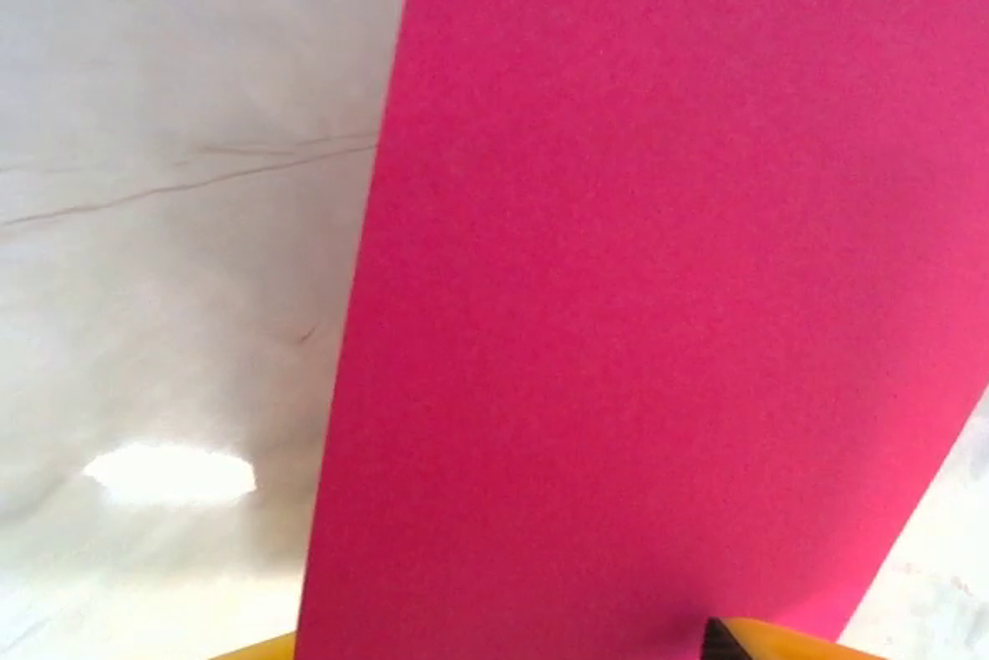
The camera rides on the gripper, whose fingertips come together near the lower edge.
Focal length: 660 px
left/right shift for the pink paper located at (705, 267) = right: 0.021 m
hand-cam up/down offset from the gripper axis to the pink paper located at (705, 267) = up: 0.052 m
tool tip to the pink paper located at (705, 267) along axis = 0.013 m
